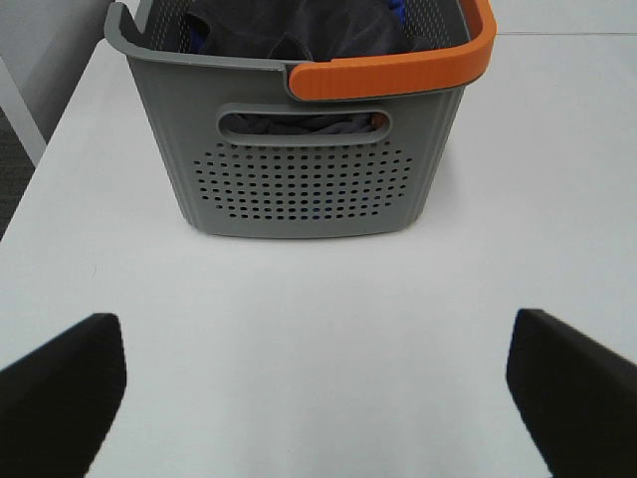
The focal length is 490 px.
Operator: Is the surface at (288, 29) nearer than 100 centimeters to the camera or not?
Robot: Yes.
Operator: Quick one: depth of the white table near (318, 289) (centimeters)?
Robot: Roughly 41.4 centimeters.
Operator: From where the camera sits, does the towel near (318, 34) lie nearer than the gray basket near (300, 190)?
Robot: No.
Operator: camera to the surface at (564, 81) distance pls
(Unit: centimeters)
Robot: Roughly 62.8 centimeters.
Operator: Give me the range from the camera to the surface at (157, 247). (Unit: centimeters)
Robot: Roughly 43.9 centimeters.
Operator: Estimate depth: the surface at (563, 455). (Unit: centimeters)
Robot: Roughly 10.0 centimeters.
